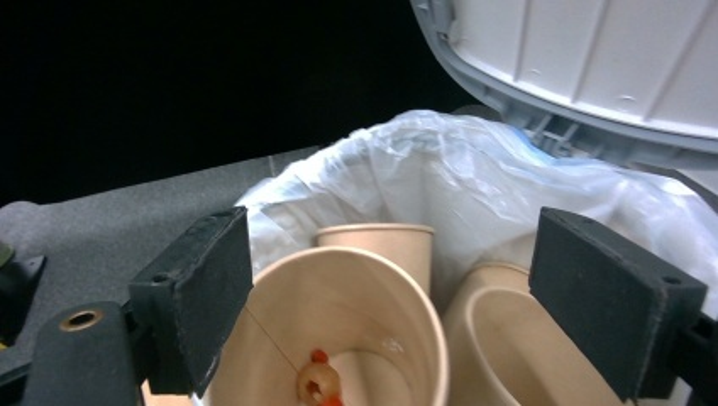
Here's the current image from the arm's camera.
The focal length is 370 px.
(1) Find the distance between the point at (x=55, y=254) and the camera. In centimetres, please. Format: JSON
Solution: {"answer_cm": 131.0}
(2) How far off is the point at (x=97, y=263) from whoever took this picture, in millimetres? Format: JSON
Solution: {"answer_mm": 1257}
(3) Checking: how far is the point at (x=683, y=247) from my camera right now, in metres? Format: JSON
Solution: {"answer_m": 0.154}
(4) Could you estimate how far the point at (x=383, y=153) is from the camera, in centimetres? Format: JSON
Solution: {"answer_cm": 22.6}
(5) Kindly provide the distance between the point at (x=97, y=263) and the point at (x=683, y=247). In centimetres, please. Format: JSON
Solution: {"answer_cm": 152.3}
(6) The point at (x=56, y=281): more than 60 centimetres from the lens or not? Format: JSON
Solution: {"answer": true}
